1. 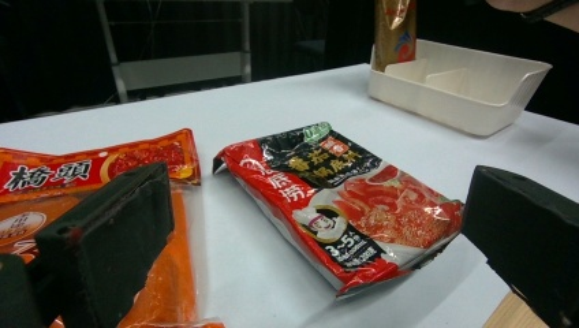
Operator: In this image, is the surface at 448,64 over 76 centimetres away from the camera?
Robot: Nope
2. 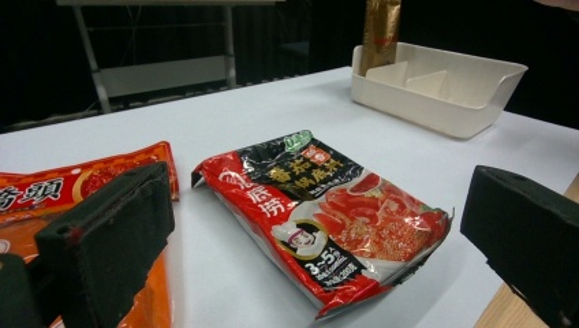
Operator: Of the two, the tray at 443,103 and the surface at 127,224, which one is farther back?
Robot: The tray at 443,103 is more distant.
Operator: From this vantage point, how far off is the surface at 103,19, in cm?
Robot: 165.2 centimetres.
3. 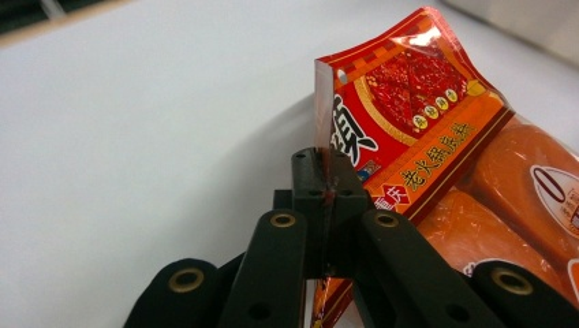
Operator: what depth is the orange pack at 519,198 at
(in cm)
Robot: Roughly 12.4 centimetres from the viewpoint.
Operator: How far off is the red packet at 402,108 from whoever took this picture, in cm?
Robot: Depth: 15.3 centimetres.
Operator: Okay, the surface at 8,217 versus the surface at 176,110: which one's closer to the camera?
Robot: The surface at 8,217, it seems.
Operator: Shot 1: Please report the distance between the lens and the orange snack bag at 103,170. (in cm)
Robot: About 29.0 centimetres from the camera.
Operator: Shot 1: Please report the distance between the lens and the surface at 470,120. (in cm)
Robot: Depth: 41.0 centimetres.
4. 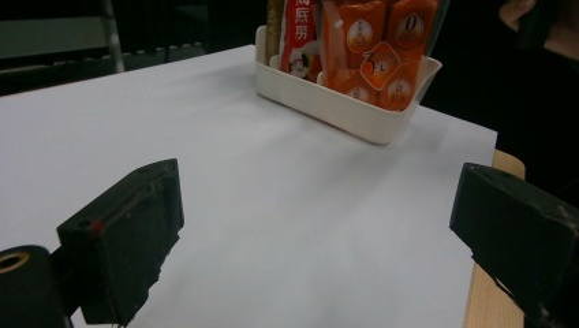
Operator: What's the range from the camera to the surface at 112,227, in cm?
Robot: Approximately 6.0 centimetres.
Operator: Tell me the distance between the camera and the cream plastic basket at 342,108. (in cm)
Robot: About 36.9 centimetres from the camera.
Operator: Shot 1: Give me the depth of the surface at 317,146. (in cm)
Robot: About 33.7 centimetres.
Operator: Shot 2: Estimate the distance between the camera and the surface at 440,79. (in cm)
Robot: 50.3 centimetres from the camera.
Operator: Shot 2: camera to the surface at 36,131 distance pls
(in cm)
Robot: Maybe 38.9 centimetres.
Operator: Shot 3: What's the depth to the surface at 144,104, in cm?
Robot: It's about 19.7 centimetres away.
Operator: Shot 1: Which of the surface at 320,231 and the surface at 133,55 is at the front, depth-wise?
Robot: Closer: the surface at 320,231
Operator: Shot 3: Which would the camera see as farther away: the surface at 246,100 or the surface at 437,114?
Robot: The surface at 246,100 is farther.
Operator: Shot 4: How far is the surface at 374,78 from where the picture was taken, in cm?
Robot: 35.9 centimetres.
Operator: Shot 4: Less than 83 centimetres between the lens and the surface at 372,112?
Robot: Yep
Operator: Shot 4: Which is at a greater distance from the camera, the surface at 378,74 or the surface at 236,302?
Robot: Probably the surface at 378,74.
